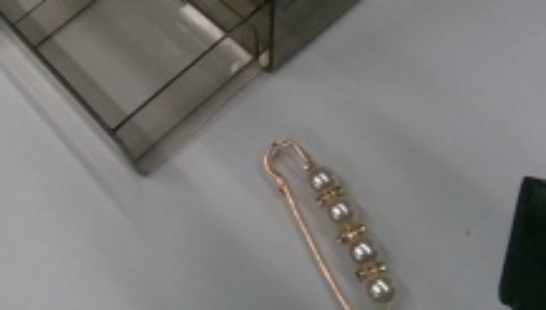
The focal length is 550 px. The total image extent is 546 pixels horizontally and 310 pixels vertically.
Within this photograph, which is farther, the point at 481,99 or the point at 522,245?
the point at 481,99

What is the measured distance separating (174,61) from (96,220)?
7.1cm

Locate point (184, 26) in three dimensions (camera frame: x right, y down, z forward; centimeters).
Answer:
(-3.7, -5.3, 22.2)

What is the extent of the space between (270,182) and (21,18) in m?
0.132

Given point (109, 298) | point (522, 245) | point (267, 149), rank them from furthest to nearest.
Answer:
point (267, 149)
point (109, 298)
point (522, 245)

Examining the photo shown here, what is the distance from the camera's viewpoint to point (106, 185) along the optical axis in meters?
0.194

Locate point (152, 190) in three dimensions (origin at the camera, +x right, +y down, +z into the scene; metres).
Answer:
(-0.044, 0.013, 0.194)

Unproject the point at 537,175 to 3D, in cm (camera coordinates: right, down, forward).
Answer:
(8.8, 0.7, 20.3)

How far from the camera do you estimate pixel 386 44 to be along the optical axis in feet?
0.729

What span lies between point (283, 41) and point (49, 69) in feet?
0.305

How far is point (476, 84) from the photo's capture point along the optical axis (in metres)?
0.215

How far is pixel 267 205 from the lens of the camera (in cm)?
19.3

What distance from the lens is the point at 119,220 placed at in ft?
0.619

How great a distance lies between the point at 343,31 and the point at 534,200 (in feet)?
0.487

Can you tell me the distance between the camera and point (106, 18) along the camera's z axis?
0.224 m

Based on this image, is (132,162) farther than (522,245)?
Yes

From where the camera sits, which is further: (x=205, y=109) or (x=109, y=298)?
(x=205, y=109)

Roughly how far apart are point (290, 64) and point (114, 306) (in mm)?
112

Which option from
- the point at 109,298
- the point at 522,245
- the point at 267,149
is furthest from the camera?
the point at 267,149

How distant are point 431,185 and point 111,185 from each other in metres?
0.112

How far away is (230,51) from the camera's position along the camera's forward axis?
20.6 centimetres

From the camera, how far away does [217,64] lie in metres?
0.203

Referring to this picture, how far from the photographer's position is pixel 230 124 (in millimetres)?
206
